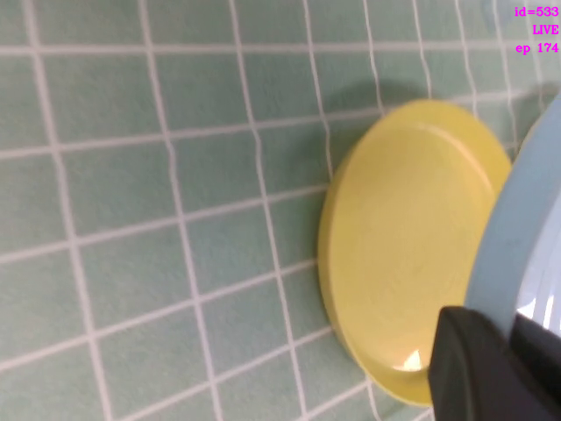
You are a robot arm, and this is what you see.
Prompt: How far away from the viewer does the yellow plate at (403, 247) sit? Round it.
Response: about 35 cm

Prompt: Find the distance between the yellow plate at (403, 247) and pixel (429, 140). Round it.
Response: about 8 cm

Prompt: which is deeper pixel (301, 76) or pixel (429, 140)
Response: pixel (429, 140)

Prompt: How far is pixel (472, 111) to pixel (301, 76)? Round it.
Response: about 14 cm

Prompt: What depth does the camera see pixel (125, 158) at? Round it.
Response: about 25 cm

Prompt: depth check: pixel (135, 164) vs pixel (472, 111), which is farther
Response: pixel (472, 111)

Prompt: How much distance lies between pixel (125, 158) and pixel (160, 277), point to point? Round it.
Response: about 6 cm

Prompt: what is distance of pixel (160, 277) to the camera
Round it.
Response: about 26 cm

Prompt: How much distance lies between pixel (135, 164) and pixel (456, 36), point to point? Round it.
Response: about 25 cm

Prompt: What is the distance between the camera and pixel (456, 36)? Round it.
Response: about 37 cm

